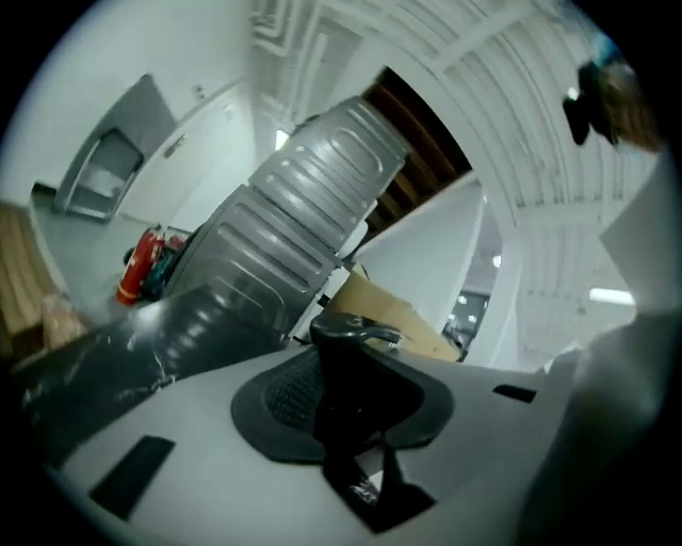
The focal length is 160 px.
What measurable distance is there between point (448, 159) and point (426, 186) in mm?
373

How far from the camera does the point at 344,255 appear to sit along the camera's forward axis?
0.759 m

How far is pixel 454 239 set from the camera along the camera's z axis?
1214mm

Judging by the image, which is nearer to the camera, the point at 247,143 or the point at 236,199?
the point at 236,199

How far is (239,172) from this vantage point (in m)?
2.637

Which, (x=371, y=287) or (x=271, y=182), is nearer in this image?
(x=271, y=182)

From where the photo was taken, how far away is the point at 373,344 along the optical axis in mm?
94

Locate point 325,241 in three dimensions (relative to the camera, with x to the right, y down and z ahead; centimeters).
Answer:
(-5.4, -10.8, 65.6)

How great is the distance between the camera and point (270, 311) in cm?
58.5

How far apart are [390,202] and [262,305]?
6.007ft

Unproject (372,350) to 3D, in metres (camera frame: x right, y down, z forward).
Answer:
(0.020, 0.048, 0.086)

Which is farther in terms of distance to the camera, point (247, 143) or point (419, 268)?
point (247, 143)

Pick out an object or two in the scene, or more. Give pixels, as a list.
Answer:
- black soap dispenser (358, 368)

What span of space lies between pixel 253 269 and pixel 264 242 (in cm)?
10.8

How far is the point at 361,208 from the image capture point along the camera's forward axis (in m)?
0.713

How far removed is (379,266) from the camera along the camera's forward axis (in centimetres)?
193.6

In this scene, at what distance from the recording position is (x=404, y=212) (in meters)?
1.865

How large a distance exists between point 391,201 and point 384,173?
1.211 metres
